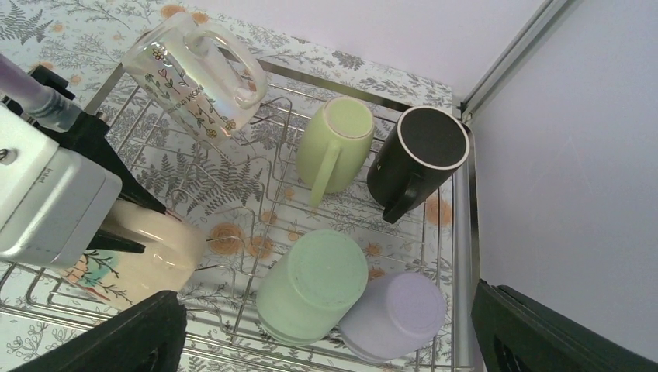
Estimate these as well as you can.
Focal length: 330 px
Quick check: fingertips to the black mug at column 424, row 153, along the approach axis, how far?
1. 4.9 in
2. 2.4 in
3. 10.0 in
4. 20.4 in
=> 3
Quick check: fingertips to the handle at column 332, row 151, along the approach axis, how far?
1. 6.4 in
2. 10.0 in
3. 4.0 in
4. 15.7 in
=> 2
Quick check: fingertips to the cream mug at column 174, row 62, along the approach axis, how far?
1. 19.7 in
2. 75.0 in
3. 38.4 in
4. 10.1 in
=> 4
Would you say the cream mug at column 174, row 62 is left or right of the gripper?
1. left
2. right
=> 1
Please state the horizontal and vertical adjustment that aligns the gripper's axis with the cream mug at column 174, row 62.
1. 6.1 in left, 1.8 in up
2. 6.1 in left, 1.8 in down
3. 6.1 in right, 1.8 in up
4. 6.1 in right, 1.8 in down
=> 1
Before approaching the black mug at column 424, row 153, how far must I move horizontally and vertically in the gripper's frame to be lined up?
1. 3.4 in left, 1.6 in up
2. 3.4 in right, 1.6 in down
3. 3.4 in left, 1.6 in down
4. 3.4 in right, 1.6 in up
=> 2
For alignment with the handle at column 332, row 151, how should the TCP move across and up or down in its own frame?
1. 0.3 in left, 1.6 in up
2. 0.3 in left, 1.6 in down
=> 2
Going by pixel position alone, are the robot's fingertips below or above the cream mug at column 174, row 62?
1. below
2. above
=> 1
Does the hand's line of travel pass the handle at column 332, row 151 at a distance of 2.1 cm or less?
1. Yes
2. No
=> 2
